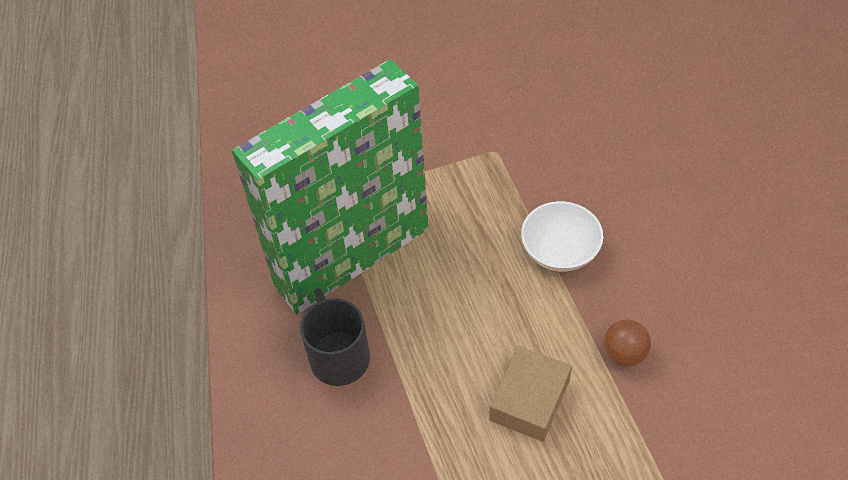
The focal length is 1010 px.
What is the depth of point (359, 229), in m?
1.264
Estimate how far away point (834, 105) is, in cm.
146.7
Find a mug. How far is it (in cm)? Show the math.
Position in the image: (332, 335)
Endpoints: (326, 299), (343, 384)
Size in the image = √((343 − 326)² + (384 − 299)²) = 87 px
True size ≈ 10.5 cm
Distance = focal length × true size ÷ size in the image = 1010 × 10.5 ÷ 87 = 121.9 cm
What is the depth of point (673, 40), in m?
1.556
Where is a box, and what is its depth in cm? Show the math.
Position in the image: (338, 184)
Endpoints: (258, 235), (421, 142)
Size in the image = √((421 − 258)² + (235 − 142)²) = 188 px
True size ≈ 22.4 cm
Distance = focal length × true size ÷ size in the image = 1010 × 22.4 ÷ 188 = 120.3 cm
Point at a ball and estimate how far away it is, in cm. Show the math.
Position in the image: (627, 342)
Endpoints: (603, 342), (650, 342)
Size in the image = 650 − 603 = 47 px
True size ≈ 5.5 cm
Distance = focal length × true size ÷ size in the image = 1010 × 5.5 ÷ 47 = 118.2 cm
